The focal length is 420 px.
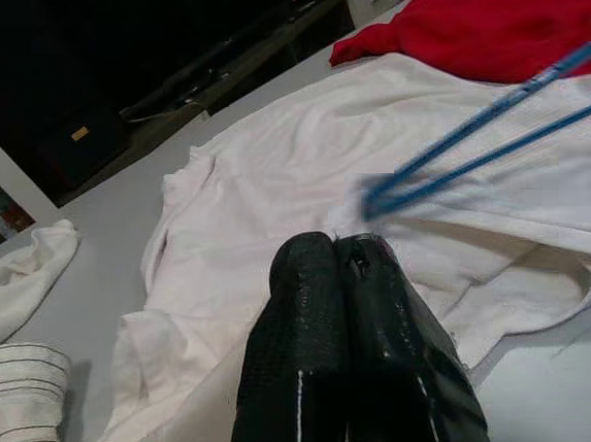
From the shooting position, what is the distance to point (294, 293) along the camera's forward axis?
6.9 centimetres

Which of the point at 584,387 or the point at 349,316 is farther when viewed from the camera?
the point at 584,387

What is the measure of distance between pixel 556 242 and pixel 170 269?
27.0 cm

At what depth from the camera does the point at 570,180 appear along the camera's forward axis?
0.750ft

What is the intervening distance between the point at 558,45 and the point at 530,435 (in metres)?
0.32

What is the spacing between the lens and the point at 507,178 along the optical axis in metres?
0.25

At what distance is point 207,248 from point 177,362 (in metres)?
0.13

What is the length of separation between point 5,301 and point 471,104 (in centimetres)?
49.3

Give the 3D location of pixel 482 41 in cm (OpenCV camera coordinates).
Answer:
(18.2, -17.5, 40.2)

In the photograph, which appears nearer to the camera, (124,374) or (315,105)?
(124,374)

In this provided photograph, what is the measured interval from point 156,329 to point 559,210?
0.23 meters

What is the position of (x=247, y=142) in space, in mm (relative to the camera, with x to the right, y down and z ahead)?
(-61, -99, 534)

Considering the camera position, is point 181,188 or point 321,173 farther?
point 181,188

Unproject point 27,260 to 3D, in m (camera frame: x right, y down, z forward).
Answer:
(-0.314, 0.046, 0.488)

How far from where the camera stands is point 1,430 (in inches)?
8.71

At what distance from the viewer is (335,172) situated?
1.204 ft

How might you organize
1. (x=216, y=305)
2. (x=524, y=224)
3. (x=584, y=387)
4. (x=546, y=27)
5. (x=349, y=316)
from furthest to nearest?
(x=546, y=27), (x=216, y=305), (x=524, y=224), (x=584, y=387), (x=349, y=316)

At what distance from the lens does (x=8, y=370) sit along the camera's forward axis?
0.825 ft

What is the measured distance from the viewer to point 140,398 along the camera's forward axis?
0.749 feet

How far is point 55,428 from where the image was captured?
0.24 m

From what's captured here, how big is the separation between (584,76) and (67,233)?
566mm

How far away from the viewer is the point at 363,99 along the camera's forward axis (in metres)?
0.46

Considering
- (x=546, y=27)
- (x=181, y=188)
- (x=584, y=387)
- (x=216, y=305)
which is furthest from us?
(x=181, y=188)
